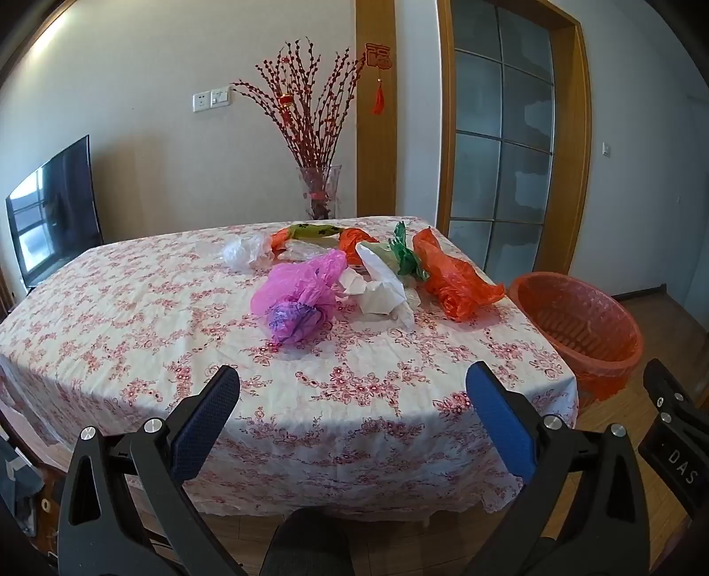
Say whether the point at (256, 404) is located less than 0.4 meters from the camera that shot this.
yep

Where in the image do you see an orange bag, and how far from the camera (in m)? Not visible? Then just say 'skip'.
(451, 278), 0.305 meters

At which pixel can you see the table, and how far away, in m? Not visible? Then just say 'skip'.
(132, 319), 0.300 meters

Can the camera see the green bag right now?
yep

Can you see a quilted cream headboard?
nope

